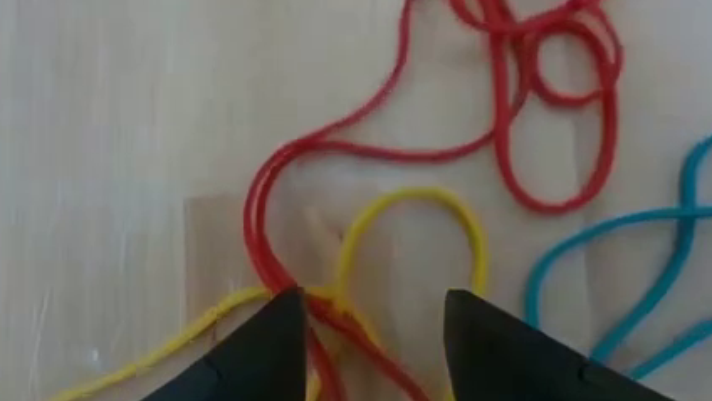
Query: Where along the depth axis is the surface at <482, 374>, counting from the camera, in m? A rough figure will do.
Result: About 0.09 m
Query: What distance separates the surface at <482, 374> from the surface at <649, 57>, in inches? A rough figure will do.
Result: About 3 in
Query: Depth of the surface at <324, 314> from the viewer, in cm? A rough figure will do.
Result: About 11 cm
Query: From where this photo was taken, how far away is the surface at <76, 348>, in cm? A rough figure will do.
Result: About 11 cm
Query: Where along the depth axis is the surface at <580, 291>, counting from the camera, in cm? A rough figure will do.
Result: About 12 cm
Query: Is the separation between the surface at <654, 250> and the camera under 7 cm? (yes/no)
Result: No
